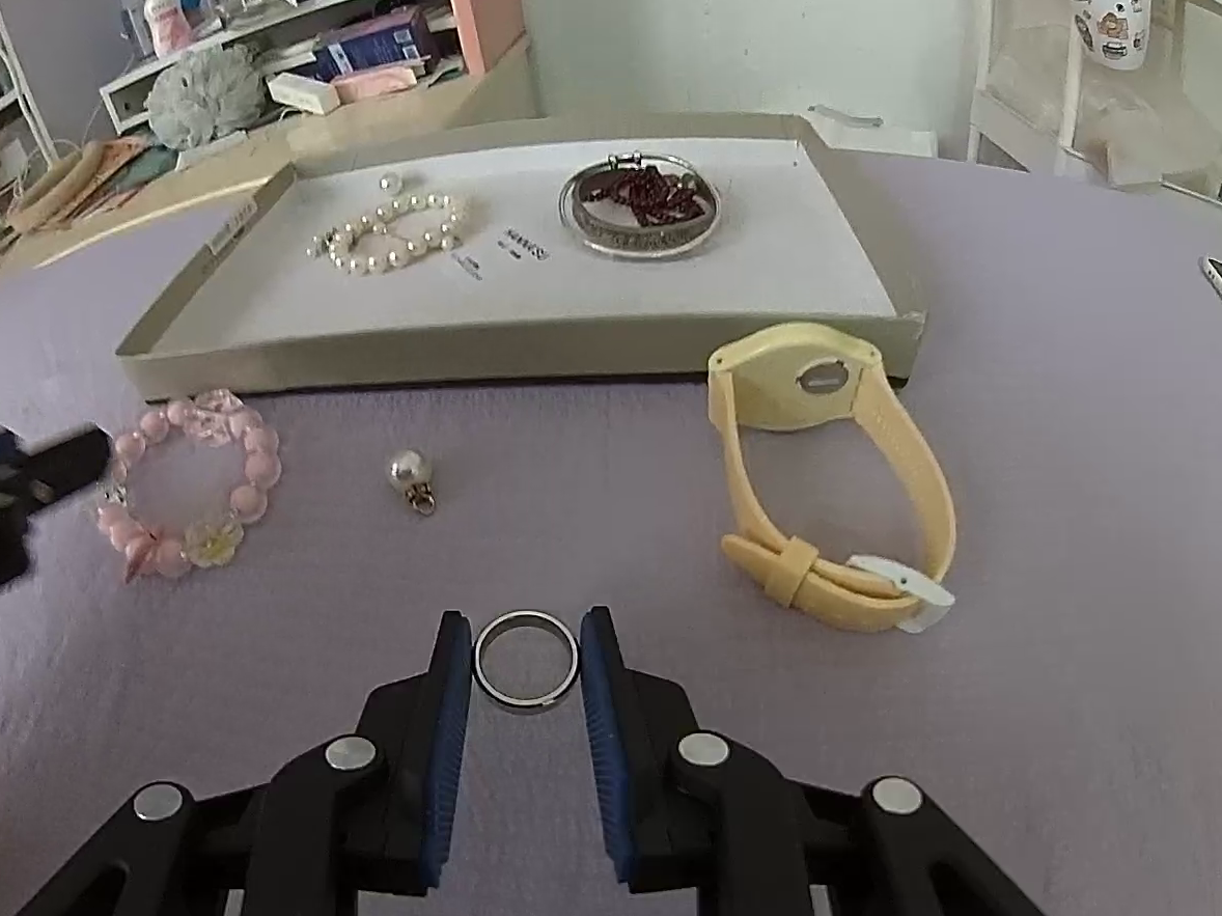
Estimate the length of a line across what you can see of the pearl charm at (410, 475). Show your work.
Physical size ≈ 1.9 cm
Endpoints: (396, 455), (434, 509)
Apparent size = √((434 − 396)² + (509 − 455)²) = 66 px
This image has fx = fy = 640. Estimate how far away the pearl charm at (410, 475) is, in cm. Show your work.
Depth = focal length × physical size / apparent size = 640 × 1.9 / 66 = 18.4 cm
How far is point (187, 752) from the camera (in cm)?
13.7
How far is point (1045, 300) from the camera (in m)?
0.200
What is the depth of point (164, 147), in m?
0.573
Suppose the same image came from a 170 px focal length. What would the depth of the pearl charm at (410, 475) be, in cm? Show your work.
Depth = focal length × physical size / apparent size = 170 × 1.9 / 66 = 4.9 cm
